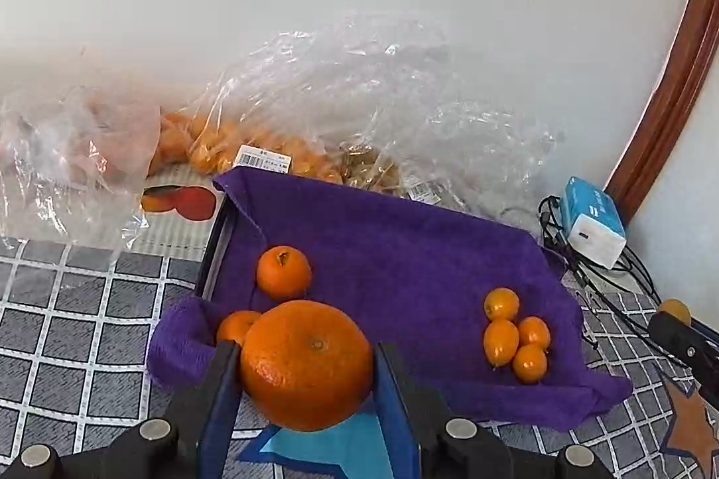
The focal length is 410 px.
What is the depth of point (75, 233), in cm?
29.9
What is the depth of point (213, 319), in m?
0.262
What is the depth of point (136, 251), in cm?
32.6
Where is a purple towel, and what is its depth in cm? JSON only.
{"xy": [410, 270], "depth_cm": 37.3}
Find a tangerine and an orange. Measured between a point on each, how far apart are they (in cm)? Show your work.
Tangerine: pixel (503, 336), depth ≈ 30.4 cm
Orange: pixel (307, 357), depth ≈ 10.5 cm
Offset in the image plane ≈ 16.7 cm
Depth offset = 30.4 - 10.5 = 19.9 cm
Total distance = sqrt(offset in the image plane^2 + depth offset^2) = sqrt(16.7^2 + 19.9^2) = 26.0 cm
